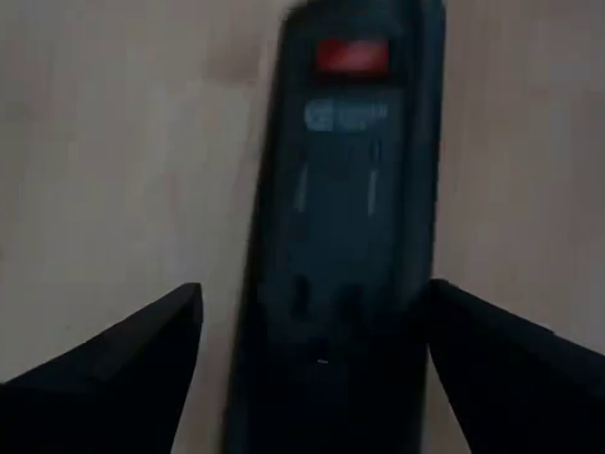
Q: distance between pixel (219,314) and pixel (482,140)? Give it in mm. A rough figure will do.
105 mm
I want to know how far pixel (295,348) is from the camera. Give it in mm. A rough figure will do.
97 mm
Depth of pixel (485,259) from the viewer? Give it in mm. A rough figure will do.
134 mm
What's the distance to pixel (543,90) from the camera position? Give it in mm. A rough figure will do.
145 mm
